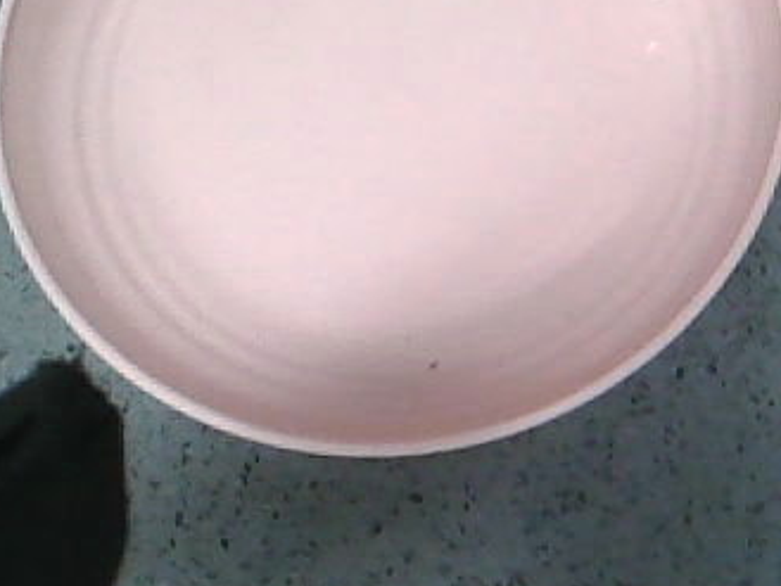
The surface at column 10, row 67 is 0.027 meters above the work surface.
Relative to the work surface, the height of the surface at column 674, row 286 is 0.019 meters.
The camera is 0.282 meters above the work surface.
